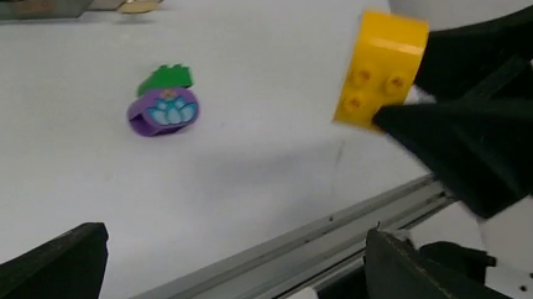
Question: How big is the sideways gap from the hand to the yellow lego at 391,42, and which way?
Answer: 6.8 cm right

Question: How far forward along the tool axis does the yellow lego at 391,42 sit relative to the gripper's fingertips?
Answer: 10.7 cm

